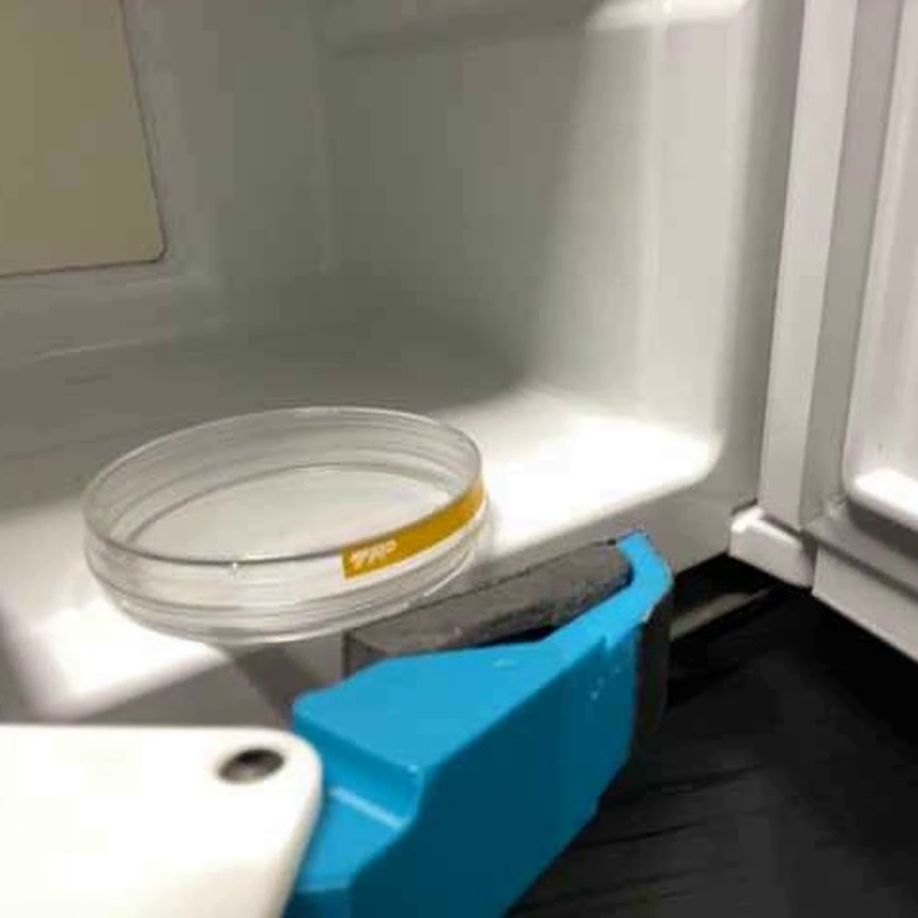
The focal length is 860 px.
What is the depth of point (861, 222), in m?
0.209
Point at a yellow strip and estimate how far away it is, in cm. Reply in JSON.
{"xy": [389, 549], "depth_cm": 18.1}
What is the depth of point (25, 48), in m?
0.363
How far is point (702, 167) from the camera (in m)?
0.242
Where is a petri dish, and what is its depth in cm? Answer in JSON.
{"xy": [291, 524], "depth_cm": 22.5}
